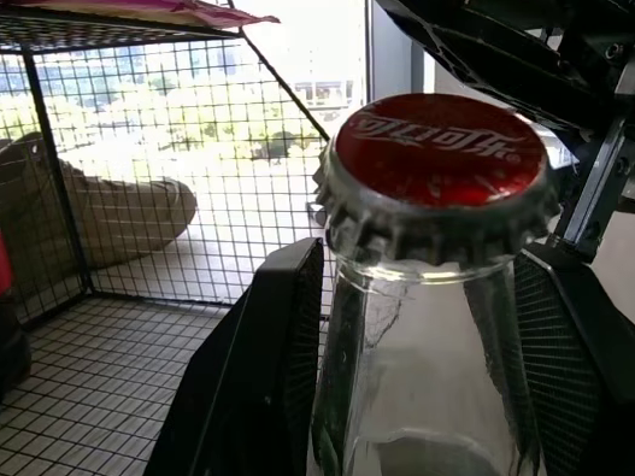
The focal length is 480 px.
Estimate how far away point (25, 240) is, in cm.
37.0
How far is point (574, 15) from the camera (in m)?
0.128
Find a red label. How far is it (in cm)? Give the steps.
Pixel: (422, 150)
Endpoints: (335, 150), (544, 150)
Size in the image = 544 - 335 = 209 px
Physical size: about 3.3 cm
Distance = focal length * physical size / size in the image = 480 * 3.3 / 209 = 7.6 cm
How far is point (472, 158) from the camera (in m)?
0.074
